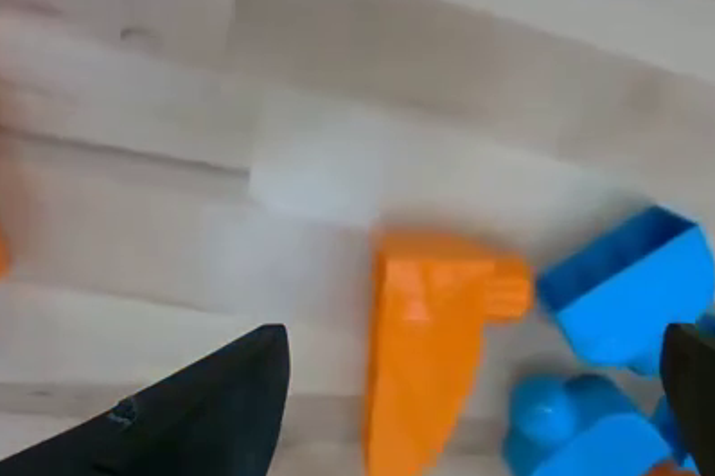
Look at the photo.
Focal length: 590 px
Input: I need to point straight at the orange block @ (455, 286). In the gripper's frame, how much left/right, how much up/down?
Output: left 0.3 centimetres; down 2.8 centimetres
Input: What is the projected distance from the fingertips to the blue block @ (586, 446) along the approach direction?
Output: 10.0 centimetres
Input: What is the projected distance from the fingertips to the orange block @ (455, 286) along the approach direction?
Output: 9.4 centimetres
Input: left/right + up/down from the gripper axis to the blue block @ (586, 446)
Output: right 5.1 centimetres; down 10.2 centimetres
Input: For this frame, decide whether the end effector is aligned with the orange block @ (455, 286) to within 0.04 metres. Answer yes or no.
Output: yes
